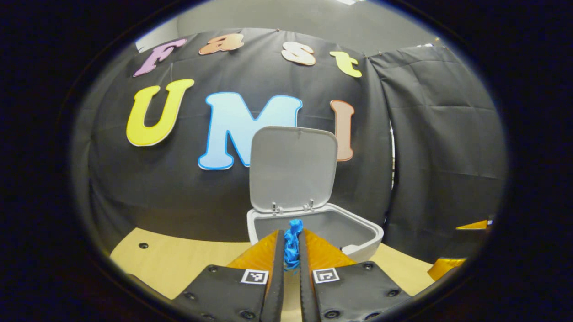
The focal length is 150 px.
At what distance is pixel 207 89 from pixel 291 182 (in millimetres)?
547

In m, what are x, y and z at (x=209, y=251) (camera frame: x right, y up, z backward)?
(-0.313, -0.414, -0.419)

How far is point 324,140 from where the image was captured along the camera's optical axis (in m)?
0.372

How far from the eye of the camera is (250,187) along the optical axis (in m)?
0.317

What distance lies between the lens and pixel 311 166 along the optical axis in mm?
364

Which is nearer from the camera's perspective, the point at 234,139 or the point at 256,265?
the point at 256,265

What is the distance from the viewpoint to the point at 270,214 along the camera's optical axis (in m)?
0.313

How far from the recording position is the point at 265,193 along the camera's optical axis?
32.8 cm

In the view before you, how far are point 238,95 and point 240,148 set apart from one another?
25.5 cm

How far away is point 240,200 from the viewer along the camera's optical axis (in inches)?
21.35

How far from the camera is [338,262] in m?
0.070

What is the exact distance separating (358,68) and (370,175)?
0.887 meters

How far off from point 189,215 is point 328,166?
57.3cm

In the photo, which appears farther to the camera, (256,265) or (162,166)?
(162,166)

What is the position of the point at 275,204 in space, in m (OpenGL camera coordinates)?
(-0.026, -0.118, -0.334)

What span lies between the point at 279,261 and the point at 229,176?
500 mm

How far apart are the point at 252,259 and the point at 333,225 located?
0.949 feet

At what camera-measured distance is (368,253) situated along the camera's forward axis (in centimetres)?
15.3

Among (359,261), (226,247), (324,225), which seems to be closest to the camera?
(359,261)

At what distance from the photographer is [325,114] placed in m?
0.669

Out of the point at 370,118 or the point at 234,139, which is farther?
the point at 370,118

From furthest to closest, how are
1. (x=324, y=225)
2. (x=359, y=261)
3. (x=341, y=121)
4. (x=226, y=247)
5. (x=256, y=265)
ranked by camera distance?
(x=341, y=121)
(x=226, y=247)
(x=324, y=225)
(x=359, y=261)
(x=256, y=265)

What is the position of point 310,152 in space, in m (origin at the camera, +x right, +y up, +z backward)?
(0.060, 0.025, -0.360)
